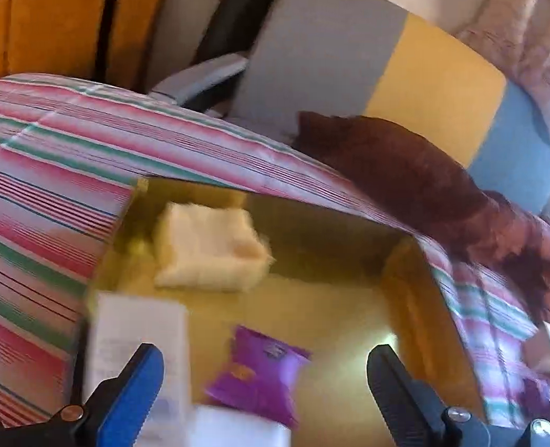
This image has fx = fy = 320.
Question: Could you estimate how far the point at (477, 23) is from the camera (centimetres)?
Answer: The point at (477, 23) sits about 86.1 centimetres away.

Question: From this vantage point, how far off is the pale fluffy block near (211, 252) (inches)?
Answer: It's roughly 9.0 inches from the lens.

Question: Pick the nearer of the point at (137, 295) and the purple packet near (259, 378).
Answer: The nearer one is the purple packet near (259, 378).

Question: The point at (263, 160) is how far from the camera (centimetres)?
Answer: The depth is 42.7 centimetres.

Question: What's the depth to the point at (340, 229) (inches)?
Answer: 12.4 inches from the camera.

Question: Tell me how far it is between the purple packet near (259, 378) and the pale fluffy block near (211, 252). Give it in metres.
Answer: Looks like 0.096 metres.

